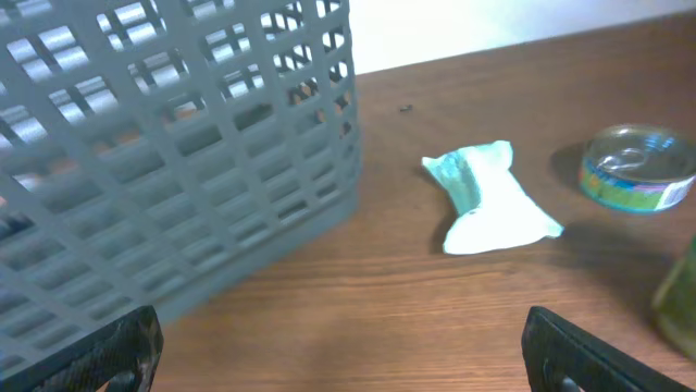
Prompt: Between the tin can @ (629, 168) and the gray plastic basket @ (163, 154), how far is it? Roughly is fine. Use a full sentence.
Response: The Euclidean distance from the gray plastic basket @ (163, 154) to the tin can @ (629, 168) measures 13 inches.

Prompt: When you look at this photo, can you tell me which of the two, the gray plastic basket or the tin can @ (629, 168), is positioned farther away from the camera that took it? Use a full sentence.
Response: Comparing the gray plastic basket with the tin can @ (629, 168), the object at greater depth is the tin can.

